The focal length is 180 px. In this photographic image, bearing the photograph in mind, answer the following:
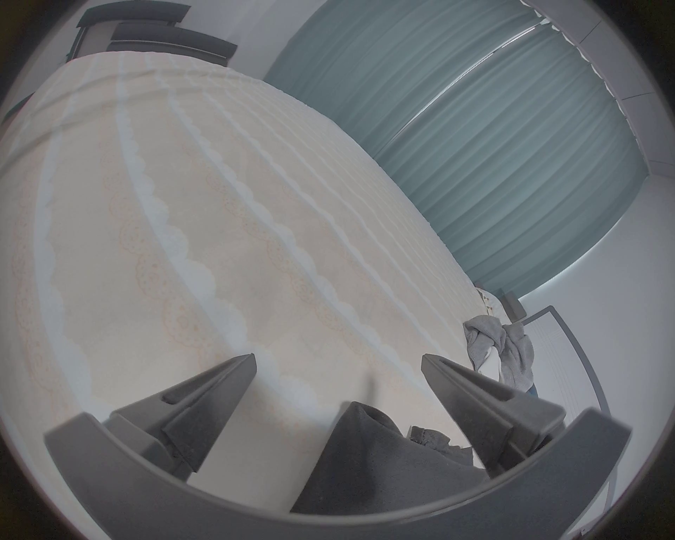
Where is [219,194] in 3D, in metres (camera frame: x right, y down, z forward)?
(-0.093, -0.060, 0.124)

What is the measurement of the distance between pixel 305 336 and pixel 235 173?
0.523 ft

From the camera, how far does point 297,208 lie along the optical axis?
0.599ft

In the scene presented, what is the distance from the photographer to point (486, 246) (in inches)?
46.26

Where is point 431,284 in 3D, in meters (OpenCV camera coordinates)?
(0.199, 0.031, 0.353)

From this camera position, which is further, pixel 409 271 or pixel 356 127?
pixel 356 127

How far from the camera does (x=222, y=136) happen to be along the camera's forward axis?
16.4 centimetres

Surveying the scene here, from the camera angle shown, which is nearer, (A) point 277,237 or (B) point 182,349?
(B) point 182,349

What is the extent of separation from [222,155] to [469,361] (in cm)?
49.9

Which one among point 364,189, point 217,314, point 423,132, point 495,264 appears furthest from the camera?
point 495,264

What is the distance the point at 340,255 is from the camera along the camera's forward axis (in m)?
0.187

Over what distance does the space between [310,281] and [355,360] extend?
0.229 ft

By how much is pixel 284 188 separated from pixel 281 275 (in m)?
0.112

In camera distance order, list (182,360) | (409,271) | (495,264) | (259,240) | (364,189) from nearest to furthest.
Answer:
(182,360)
(259,240)
(409,271)
(364,189)
(495,264)

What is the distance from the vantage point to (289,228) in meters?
0.158

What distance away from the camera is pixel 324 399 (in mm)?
97

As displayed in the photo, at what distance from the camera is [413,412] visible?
132 mm

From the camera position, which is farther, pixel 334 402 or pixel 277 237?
pixel 277 237

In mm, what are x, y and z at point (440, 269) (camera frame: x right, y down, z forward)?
(314, -2, 504)

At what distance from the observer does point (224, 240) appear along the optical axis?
109 mm

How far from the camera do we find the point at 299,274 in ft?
0.452

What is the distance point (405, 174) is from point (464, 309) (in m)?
1.177

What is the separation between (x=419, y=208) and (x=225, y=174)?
1.452 metres
